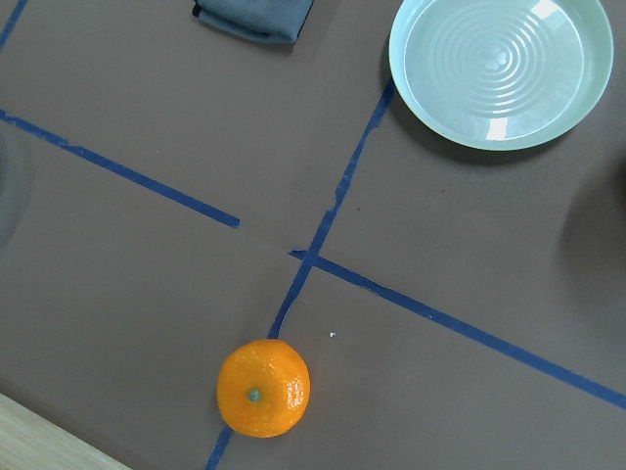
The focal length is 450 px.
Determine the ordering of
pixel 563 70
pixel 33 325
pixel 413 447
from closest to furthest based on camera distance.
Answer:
pixel 413 447
pixel 563 70
pixel 33 325

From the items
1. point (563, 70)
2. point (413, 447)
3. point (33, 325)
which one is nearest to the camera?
point (413, 447)

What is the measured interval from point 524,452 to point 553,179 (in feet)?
0.730

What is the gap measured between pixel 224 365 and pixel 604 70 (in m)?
0.396

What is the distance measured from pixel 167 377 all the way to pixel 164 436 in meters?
0.049

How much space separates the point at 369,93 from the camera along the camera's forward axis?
0.415 metres

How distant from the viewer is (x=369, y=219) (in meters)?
0.396

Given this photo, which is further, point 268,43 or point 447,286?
point 268,43

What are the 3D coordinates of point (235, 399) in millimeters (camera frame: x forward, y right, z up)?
(334, -58, -122)

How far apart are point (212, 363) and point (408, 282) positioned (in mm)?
183

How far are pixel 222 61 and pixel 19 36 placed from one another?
227 millimetres

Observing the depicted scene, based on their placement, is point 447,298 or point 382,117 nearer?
point 447,298

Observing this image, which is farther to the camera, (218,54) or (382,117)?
(218,54)

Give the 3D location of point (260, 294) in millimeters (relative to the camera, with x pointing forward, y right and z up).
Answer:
(398, -47, -53)

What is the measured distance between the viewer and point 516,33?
401mm

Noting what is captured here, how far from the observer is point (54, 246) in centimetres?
42.9

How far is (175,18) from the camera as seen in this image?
45.1 cm

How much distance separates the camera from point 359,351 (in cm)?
38.0

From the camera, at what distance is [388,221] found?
15.51 inches

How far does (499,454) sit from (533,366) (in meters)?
0.074

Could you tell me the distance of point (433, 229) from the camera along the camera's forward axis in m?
0.388

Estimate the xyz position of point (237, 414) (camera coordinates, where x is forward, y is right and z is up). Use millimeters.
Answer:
(333, -57, -133)

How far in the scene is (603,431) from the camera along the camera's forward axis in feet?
1.144
